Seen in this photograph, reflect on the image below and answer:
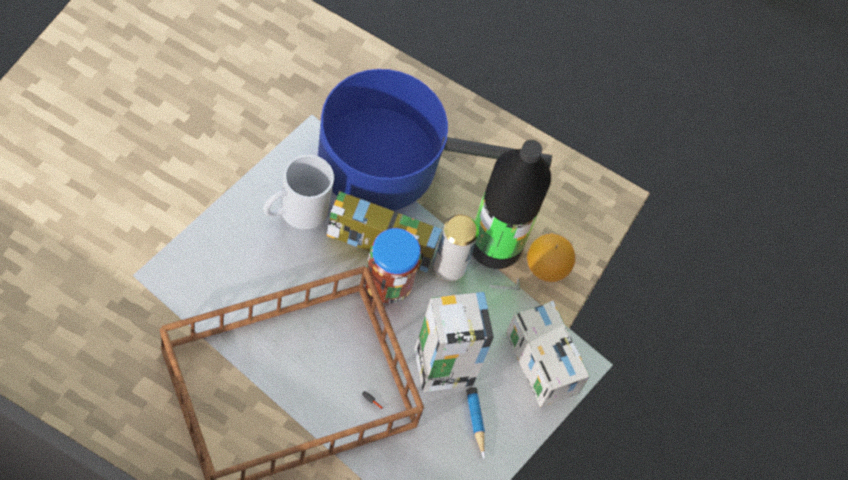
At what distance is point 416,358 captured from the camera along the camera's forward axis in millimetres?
2465

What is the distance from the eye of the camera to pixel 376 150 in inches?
102.97

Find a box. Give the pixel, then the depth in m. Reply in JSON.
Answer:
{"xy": [374, 220], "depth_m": 2.469}

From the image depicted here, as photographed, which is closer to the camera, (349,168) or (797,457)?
(349,168)

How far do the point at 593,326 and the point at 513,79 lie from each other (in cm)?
62.5

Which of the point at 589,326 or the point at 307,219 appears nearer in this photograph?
the point at 307,219

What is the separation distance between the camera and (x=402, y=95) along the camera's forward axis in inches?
102.63

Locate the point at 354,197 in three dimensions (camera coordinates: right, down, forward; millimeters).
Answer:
(-107, -66, 2482)

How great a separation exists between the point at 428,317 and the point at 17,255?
0.65 m

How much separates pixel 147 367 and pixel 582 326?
1.27m

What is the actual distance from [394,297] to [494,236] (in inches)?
7.10

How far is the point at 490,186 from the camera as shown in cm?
238.0

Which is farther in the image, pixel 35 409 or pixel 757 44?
pixel 757 44

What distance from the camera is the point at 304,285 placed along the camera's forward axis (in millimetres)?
2410

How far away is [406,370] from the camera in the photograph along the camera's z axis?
2371 mm

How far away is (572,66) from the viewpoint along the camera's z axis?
146.33 inches

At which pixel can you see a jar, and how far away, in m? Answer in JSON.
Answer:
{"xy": [394, 264], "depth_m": 2.400}

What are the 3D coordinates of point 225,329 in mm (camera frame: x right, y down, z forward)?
(-300, 135, 2437)

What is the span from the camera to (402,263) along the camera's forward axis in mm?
2402
